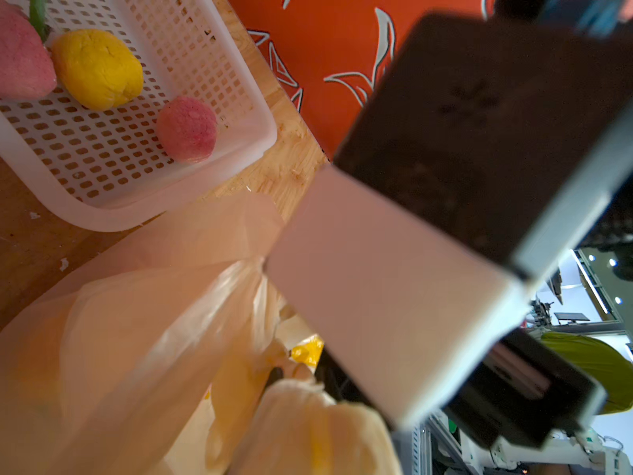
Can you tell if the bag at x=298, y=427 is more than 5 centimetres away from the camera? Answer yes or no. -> yes
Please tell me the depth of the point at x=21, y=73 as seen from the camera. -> 18.3 centimetres
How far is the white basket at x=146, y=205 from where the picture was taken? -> 18.8 centimetres
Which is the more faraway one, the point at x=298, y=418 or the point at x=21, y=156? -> the point at x=21, y=156
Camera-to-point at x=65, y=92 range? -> 24.4 centimetres
